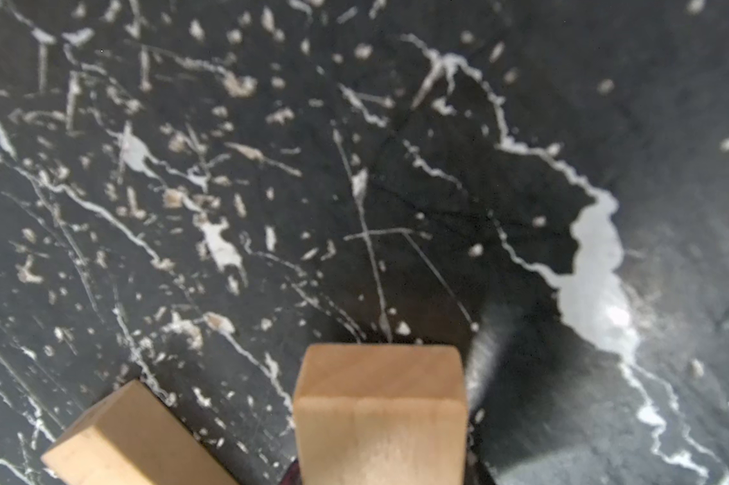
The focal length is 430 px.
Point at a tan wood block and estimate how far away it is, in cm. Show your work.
Position in the image: (379, 402)
Edge pixels: (302, 478), (462, 478)
Size in the image = 462 - 302 = 160 px
Real size ~ 2.7 cm
Distance = focal length * real size / size in the image = 430 * 2.7 / 160 = 7.3 cm
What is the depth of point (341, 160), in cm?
7.3
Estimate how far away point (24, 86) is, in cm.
8.0
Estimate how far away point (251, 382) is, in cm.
9.8
